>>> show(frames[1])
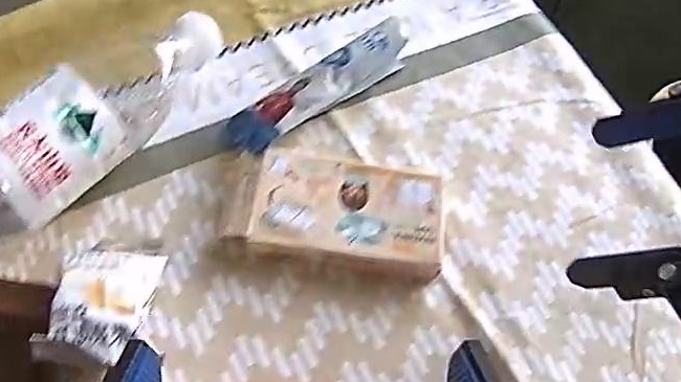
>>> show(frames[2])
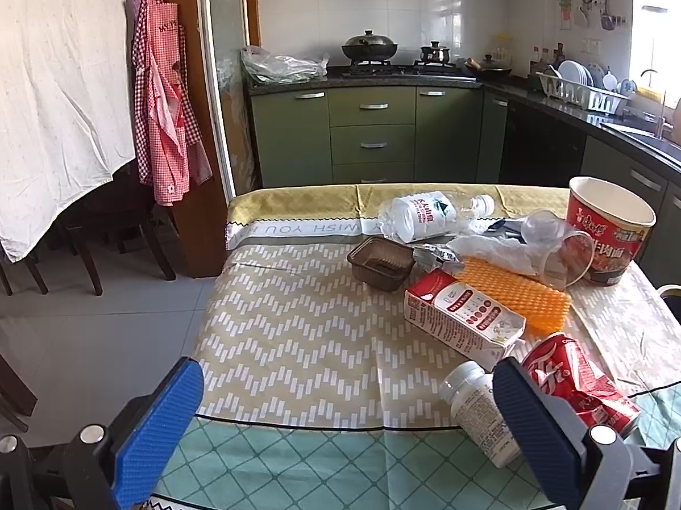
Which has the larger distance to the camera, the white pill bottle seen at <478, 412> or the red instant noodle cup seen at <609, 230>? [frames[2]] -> The red instant noodle cup, it's more distant.
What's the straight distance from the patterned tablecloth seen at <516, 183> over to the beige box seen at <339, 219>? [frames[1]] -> They're about 11.3 cm apart.
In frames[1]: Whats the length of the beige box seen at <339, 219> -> Roughly 11.0 cm at its longest.
